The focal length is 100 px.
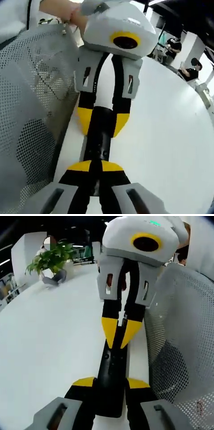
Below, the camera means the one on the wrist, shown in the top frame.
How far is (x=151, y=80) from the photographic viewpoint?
0.362 m

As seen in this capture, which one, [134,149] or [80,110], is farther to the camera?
[134,149]

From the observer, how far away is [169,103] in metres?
0.300

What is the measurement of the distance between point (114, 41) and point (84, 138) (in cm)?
14.5

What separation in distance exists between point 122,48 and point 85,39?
0.040 m

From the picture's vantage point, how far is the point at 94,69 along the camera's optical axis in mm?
119

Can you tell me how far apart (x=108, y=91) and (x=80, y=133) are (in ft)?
0.410

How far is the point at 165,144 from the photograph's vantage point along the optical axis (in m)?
0.187

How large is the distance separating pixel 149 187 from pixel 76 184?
15.8cm

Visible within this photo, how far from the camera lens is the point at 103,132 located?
6.11 inches

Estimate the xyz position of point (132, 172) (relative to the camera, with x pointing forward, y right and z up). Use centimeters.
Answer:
(13.4, 4.9, -11.1)

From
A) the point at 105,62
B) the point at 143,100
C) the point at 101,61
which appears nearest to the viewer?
the point at 101,61

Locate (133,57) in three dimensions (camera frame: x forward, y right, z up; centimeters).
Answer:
(11.6, 3.8, 6.8)

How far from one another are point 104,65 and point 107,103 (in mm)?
174

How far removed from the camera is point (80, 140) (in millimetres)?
145

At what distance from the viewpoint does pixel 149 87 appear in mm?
311

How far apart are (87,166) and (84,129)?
7.2cm

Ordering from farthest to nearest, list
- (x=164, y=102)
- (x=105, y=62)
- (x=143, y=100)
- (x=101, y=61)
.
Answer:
(x=105, y=62) > (x=164, y=102) > (x=143, y=100) > (x=101, y=61)

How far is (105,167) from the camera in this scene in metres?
0.084

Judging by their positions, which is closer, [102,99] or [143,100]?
[102,99]

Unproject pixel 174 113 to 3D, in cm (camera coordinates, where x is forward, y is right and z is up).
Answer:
(27.2, 23.8, -1.7)

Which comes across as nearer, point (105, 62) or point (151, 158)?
point (151, 158)

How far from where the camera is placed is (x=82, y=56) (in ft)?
0.359
